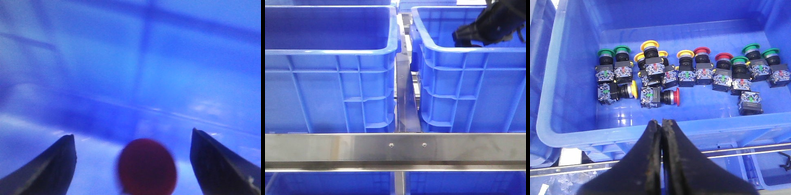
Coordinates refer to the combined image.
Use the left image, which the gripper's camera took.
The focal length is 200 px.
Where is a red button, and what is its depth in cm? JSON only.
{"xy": [147, 166], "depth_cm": 12.2}
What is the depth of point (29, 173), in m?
0.076
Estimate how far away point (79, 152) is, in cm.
19.7
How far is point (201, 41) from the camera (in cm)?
11.8
